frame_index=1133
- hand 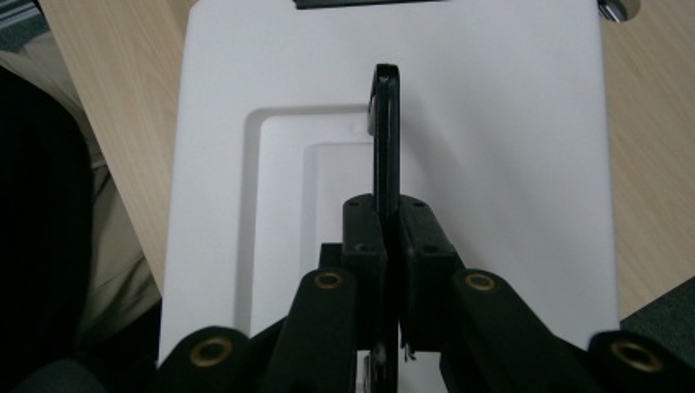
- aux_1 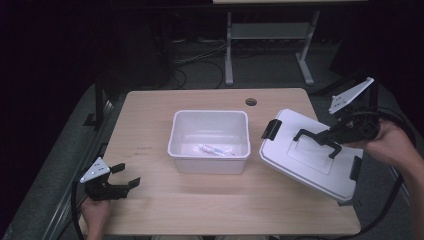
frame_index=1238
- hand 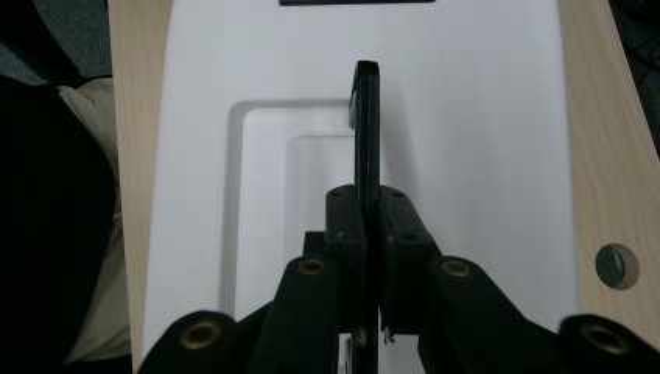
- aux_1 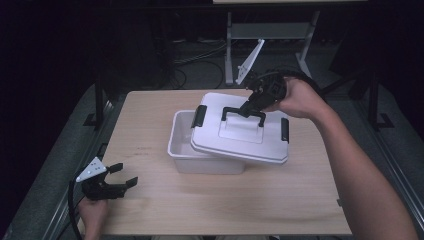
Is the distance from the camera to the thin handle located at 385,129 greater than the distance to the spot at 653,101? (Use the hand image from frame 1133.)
No
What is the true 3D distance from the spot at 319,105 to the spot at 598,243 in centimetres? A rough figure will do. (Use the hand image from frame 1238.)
~39 cm
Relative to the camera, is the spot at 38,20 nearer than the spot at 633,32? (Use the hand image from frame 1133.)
No
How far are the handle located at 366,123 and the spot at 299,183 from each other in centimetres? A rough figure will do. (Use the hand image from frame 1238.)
Looks like 5 cm.
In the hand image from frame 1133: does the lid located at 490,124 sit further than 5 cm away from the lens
Yes
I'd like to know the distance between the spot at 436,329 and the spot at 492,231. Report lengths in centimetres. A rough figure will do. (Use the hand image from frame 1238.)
I get 7 cm.
